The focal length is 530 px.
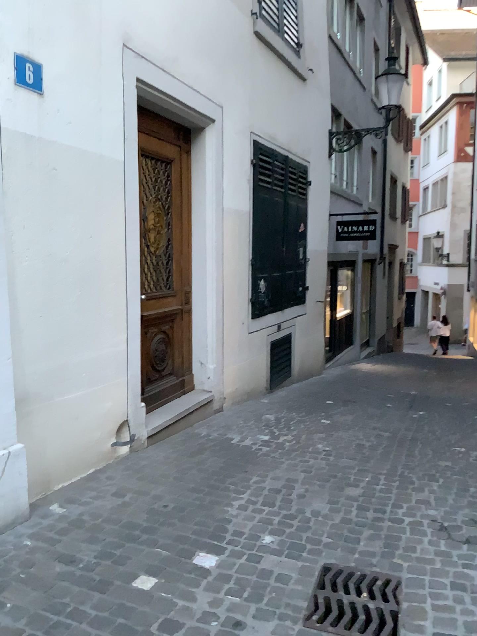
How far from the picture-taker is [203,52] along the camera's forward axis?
4.52 metres

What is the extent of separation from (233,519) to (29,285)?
5.63ft

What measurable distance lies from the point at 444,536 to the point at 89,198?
2.83 metres

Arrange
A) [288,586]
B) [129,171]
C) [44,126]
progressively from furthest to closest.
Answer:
[129,171] → [44,126] → [288,586]

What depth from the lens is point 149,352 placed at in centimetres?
451

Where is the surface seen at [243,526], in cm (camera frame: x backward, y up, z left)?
(-290, -118, -3)

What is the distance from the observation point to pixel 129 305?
3766 mm

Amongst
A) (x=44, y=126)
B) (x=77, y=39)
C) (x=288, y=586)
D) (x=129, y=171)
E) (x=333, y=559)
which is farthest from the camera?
(x=129, y=171)

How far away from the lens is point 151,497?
321 centimetres

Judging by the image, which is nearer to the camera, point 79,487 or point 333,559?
point 333,559

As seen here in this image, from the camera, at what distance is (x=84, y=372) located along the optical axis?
341cm

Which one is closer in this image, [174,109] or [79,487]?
[79,487]

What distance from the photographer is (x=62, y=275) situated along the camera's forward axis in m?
3.14

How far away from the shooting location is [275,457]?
4.03 metres

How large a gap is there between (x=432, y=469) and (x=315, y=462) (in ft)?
2.79

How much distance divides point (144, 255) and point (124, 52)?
1.52 metres

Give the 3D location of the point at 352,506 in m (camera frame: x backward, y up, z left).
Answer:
(-3.20, -1.18, -0.69)

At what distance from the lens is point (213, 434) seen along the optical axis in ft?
14.9

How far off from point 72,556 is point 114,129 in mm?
2587

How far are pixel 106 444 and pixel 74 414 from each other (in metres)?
0.46

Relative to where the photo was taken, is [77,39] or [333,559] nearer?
[333,559]

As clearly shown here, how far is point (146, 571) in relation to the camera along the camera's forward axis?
2.44m

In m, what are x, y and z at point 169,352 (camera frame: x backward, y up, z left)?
(-4.85, -0.38, 0.63)
